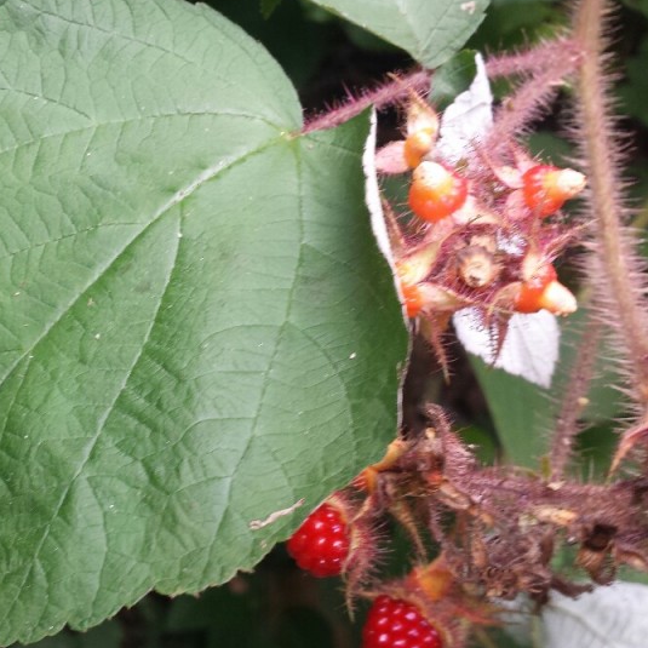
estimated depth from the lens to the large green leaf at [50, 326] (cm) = 17.1
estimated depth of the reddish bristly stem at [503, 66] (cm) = 20.1
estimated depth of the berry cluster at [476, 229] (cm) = 16.8
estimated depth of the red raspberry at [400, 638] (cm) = 20.3
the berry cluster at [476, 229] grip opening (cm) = 2.9
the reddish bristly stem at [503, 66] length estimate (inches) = 1.6
